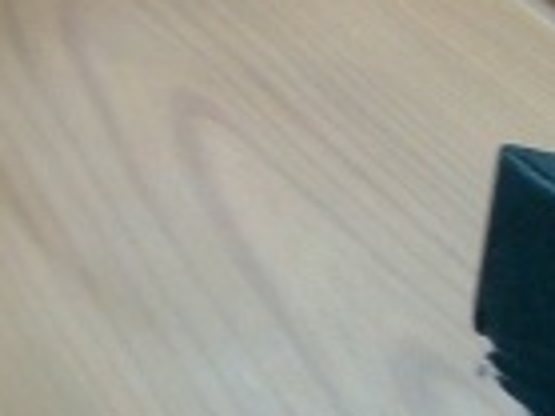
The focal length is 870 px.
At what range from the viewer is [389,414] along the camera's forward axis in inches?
8.71

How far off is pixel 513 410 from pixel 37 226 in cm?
13.0

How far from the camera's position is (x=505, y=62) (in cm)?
28.3

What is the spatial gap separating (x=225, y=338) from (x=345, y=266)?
38mm

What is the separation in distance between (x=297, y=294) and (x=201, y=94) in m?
0.072

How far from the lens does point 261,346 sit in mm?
227

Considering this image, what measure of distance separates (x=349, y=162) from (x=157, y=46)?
0.073m

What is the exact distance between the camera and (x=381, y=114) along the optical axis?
0.270 meters

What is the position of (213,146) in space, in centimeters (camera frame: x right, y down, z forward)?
(-2.0, -1.8, 25.9)

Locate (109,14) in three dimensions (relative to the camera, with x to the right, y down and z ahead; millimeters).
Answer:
(-56, -65, 284)

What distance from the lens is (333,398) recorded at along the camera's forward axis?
22.2 cm

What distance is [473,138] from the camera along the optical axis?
26.7cm

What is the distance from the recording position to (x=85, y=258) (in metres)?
0.236

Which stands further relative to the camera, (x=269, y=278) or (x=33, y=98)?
(x=33, y=98)

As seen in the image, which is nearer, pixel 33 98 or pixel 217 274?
pixel 217 274

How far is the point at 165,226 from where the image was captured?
243 mm

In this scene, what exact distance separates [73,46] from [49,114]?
2.9 cm

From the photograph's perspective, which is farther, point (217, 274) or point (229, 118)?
point (229, 118)

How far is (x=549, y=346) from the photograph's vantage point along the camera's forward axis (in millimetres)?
99

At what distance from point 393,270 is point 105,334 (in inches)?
3.06

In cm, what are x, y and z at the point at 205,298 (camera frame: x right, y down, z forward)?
(-2.0, 2.4, 23.3)
